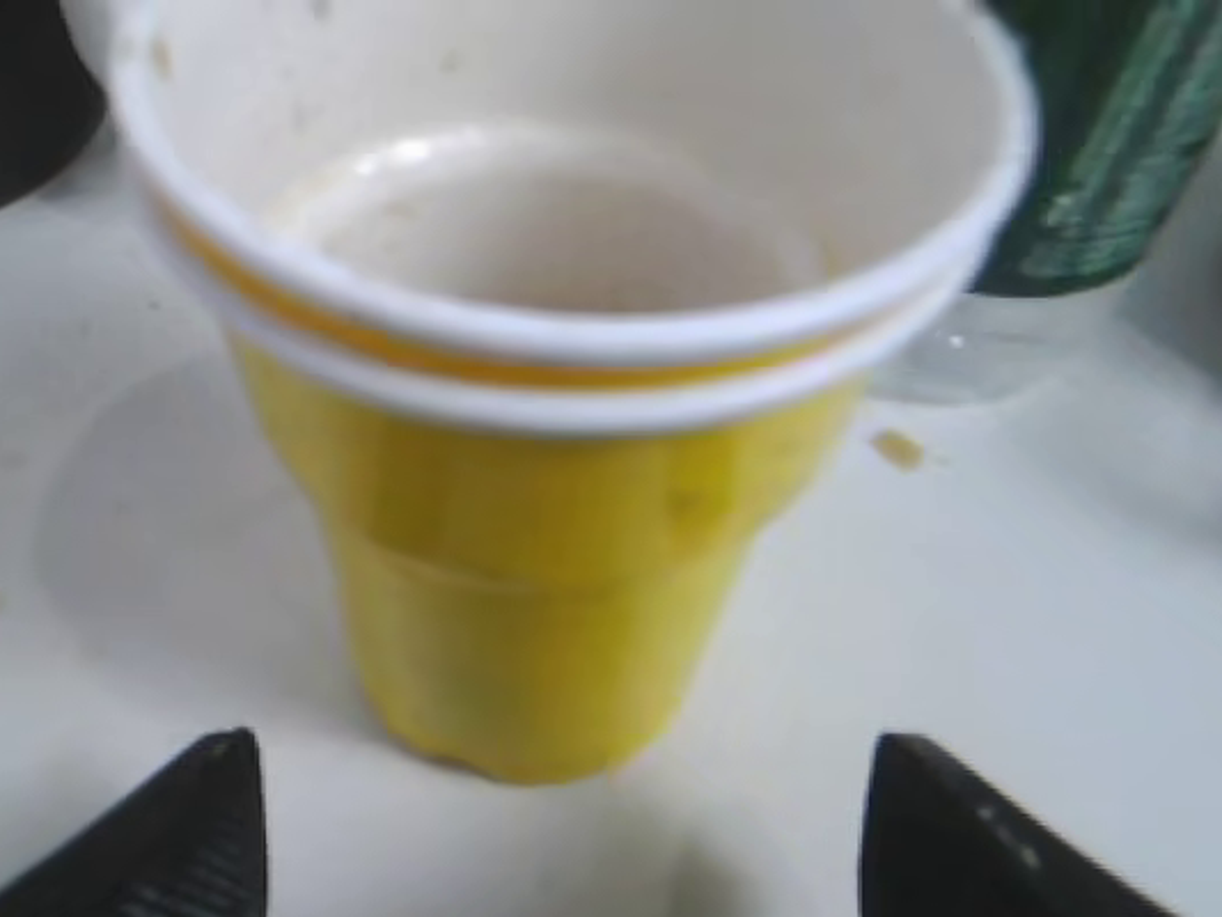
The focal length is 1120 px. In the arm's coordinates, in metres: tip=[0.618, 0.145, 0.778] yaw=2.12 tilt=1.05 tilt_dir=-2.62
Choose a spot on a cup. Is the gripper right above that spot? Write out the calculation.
Cup: at (539, 620)
Where the gripper would land: (549, 898)
Offset right in the image ≈ -0.004 m
Offset up in the image ≈ 0.009 m
Image right, in the arm's axes = (cos(yaw), sin(yaw)) = (cos(2.12), sin(2.12)) = (-0.522, 0.853)
Image up, in the arm's axes = (-sin(yaw), cos(yaw)) = (-0.853, -0.522)
Move = offset right × image right + offset up × image up = -0.004 × (-0.522, 0.853) + 0.009 × (-0.853, -0.522) = (-0.006, -0.008) m
New position = tip + move = (0.618, 0.145) + (-0.006, -0.008) = (0.612, 0.137) m
Length of the move = √((-0.006)² + (-0.008)²) = 0.010 m
Lined up (within 0.02 m)? 0.010 < 0.02, so yes
